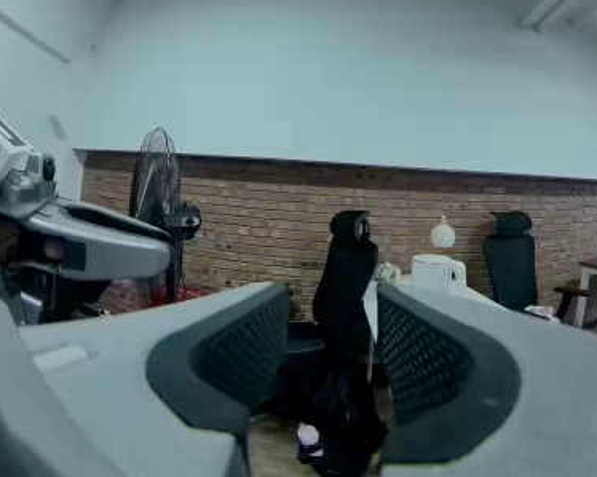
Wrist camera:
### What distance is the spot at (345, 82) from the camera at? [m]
Approximately 1.192 meters.

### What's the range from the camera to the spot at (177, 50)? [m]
1.300 meters.

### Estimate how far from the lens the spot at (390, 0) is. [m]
1.037 meters from the camera.

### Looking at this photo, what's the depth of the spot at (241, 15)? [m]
Roughly 1.199 meters from the viewpoint.

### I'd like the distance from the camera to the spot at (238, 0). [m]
I'd estimate 1.183 meters.

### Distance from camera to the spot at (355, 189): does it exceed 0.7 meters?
yes

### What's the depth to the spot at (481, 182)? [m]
About 1.281 meters from the camera.

